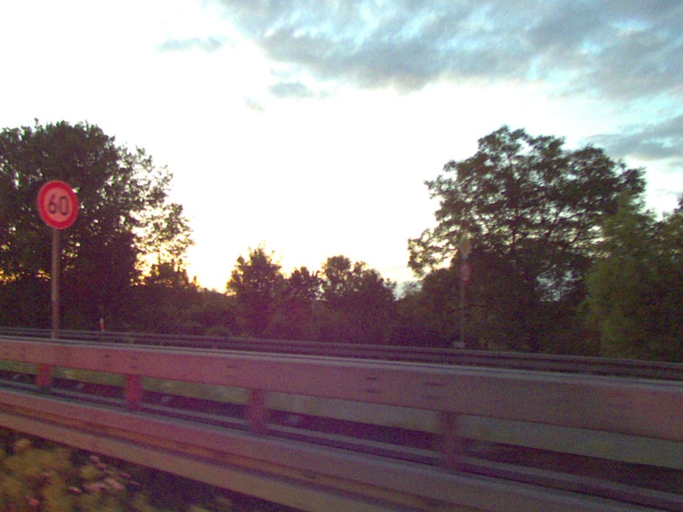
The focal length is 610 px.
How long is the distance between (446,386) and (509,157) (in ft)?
68.7

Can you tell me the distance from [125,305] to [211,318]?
85.9ft

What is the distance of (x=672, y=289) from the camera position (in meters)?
17.2

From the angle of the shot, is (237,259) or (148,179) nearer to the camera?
(148,179)

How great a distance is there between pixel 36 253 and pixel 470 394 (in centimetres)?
2430

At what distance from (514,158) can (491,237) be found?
189 inches

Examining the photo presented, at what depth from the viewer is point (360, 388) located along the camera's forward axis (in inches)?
521

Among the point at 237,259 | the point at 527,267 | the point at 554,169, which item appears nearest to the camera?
the point at 527,267

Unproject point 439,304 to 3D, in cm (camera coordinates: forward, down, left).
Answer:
(3223, 245, -495)

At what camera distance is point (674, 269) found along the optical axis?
17375mm

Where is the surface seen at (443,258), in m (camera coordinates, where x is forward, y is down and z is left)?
(32.78, 0.18, -5.23)

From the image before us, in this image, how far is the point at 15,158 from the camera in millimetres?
32467

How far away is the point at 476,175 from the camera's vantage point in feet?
112

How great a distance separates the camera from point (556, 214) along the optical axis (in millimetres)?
34099

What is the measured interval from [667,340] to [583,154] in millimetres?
17810

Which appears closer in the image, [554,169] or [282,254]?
[554,169]

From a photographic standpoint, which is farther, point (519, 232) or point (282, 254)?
point (282, 254)

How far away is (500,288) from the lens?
99.0 feet

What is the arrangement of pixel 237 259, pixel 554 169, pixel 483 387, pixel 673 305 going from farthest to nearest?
1. pixel 237 259
2. pixel 554 169
3. pixel 673 305
4. pixel 483 387

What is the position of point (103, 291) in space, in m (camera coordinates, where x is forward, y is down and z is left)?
(33.58, 1.99, 13.64)

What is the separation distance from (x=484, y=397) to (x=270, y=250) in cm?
2961

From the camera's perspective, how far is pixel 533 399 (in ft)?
39.9

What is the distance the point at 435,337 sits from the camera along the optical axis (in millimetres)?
30852
